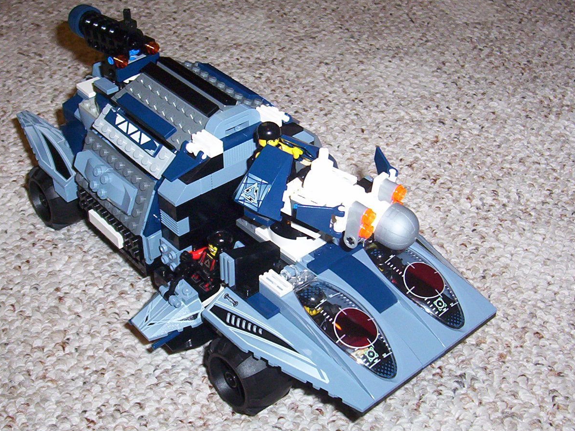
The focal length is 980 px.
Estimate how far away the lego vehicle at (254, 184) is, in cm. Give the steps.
Edge pixels: (68, 16), (476, 328)
Actual size ≈ 29.5 cm
Apparent size = sqrt((476 - 68)^2 + (328 - 16)^2) = 514 px
Depth = focal length * actual size / apparent size = 980 * 29.5 / 514 = 56.2 cm
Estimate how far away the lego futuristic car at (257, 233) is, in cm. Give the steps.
Edge pixels: (68, 14), (479, 326)
Actual size ≈ 29.6 cm
Apparent size = sqrt((479 - 68)^2 + (326 - 14)^2) = 516 px
Depth = focal length * actual size / apparent size = 980 * 29.6 / 516 = 56.2 cm
